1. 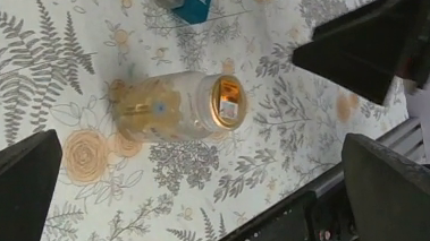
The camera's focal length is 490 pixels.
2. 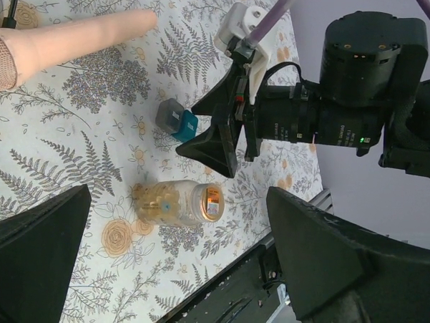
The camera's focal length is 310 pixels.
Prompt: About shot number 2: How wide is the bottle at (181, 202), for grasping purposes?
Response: 48 millimeters

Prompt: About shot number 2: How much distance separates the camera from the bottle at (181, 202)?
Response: 311 millimeters

